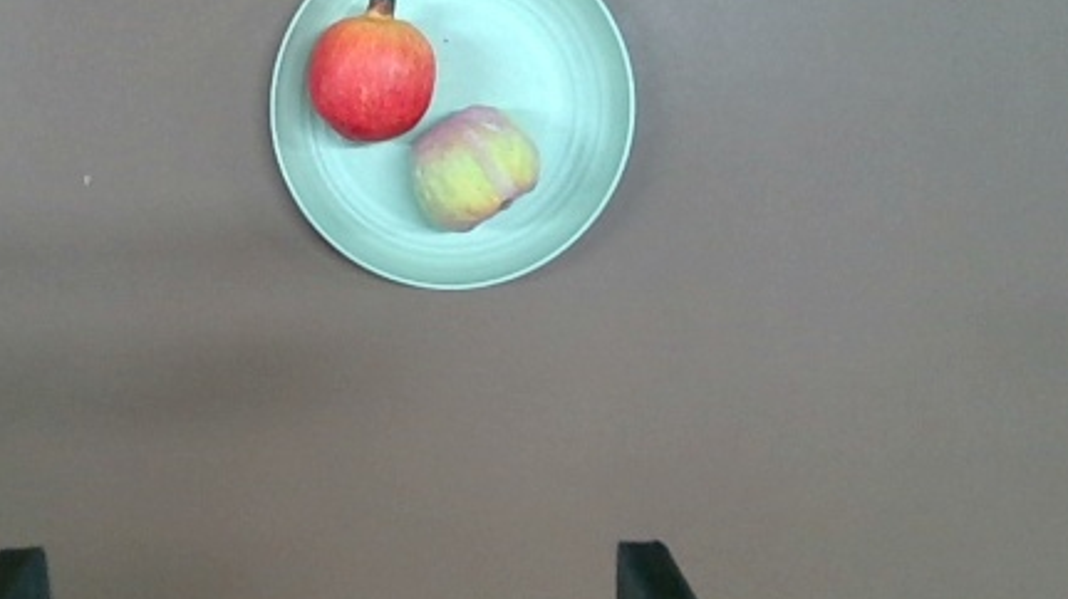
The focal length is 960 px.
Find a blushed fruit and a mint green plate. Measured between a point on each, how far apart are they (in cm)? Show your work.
Blushed fruit: pixel (372, 63), depth ≈ 54.4 cm
Mint green plate: pixel (526, 38), depth ≈ 60.8 cm
Gap across the image ≈ 9.9 cm
Depth gap = 60.8 − 54.4 = 6.4 cm
Distance = √(gap across the image² + depth gap²) = √(9.9² + 6.4²) = 11.8 cm
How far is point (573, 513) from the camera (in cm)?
64.5
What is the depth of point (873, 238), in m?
0.62
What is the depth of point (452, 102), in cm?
61.4
